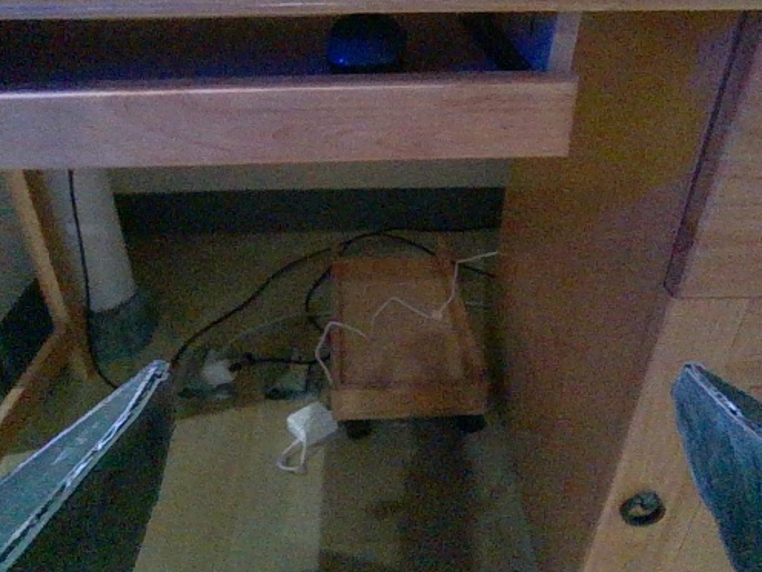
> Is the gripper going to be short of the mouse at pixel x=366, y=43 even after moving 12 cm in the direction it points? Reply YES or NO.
YES.
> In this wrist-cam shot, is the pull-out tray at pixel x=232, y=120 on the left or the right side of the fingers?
Left.
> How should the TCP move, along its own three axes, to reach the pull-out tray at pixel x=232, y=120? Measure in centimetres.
Left: 8.5 cm, down: 4.0 cm, forward: 25.7 cm.
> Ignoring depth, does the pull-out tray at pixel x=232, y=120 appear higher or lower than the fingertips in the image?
Higher.
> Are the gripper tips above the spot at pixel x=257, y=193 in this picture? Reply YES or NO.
NO.
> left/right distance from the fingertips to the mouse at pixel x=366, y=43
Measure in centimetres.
Left: 1.1 cm.
